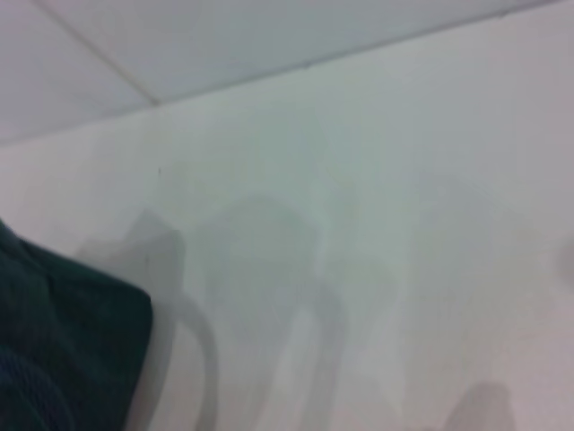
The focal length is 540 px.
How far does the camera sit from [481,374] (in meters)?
0.26

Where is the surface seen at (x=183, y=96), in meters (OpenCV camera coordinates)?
(-0.093, -0.102, 0.461)

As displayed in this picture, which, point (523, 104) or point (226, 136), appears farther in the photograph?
point (226, 136)

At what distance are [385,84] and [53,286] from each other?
23.7 centimetres

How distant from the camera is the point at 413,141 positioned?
1.086 feet

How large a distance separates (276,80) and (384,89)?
0.310 ft

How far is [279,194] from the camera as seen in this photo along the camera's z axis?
1.211 ft

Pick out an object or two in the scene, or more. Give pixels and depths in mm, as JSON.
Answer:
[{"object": "bag", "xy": [54, 351], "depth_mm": 274}]

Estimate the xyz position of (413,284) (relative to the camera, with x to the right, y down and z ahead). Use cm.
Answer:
(6.4, 3.6, 29.3)

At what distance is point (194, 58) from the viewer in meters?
0.41

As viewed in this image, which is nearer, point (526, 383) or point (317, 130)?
point (526, 383)

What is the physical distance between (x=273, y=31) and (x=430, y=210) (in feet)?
0.54

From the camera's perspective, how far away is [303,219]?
34.9cm

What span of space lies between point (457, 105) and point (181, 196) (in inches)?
8.42

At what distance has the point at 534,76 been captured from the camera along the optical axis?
0.31 m

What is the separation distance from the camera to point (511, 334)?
25.6 centimetres

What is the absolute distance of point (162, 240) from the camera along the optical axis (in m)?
0.41
